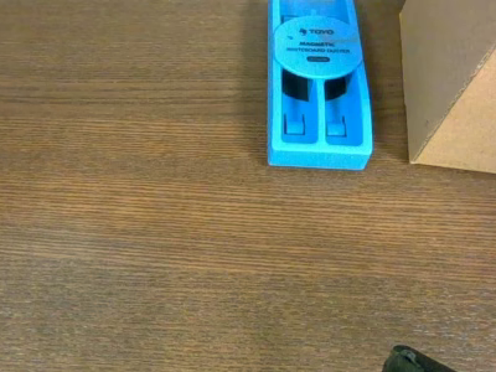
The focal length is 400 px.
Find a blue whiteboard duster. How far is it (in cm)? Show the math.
Pixel: (319, 93)
Edge pixels: (269, 84), (367, 84)
Size in the image = 367 - 269 = 98 px
Real size ≈ 5.5 cm
Distance from the camera = focal length * real size / size in the image = 400 * 5.5 / 98 = 22.4 cm
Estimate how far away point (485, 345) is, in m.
0.18
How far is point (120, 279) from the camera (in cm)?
20.1
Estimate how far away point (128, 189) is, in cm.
22.7
